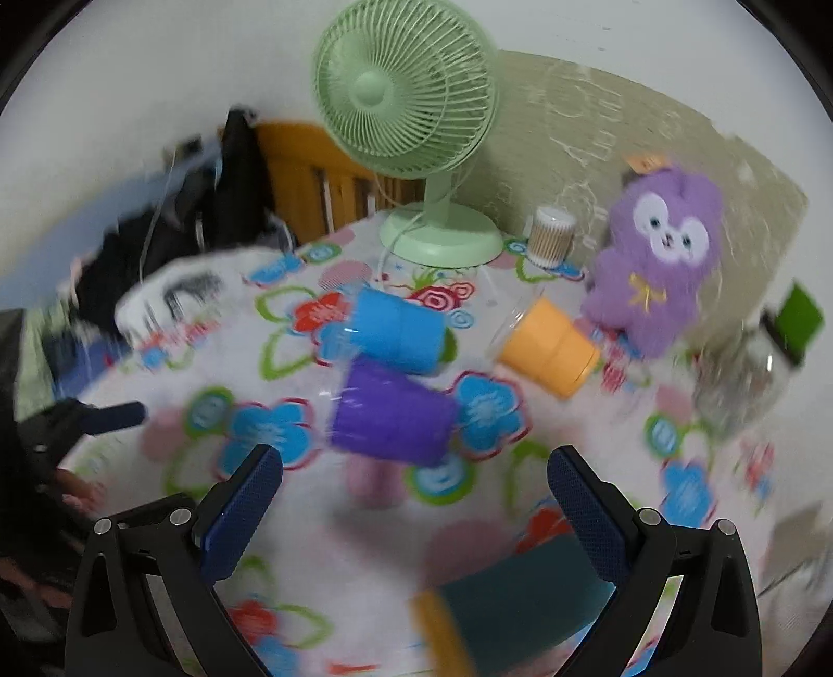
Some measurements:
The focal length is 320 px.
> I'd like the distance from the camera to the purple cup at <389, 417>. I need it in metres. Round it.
It's 0.18 metres away.
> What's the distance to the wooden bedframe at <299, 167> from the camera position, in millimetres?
I'd say 661 millimetres.
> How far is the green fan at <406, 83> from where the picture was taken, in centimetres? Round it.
Maybe 20 centimetres.
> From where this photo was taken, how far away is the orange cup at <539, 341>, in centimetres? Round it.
I'd estimate 23 centimetres.
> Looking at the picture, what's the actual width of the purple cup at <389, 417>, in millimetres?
70 millimetres wide.
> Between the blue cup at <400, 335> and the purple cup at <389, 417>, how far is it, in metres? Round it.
Best guess: 0.07 metres.
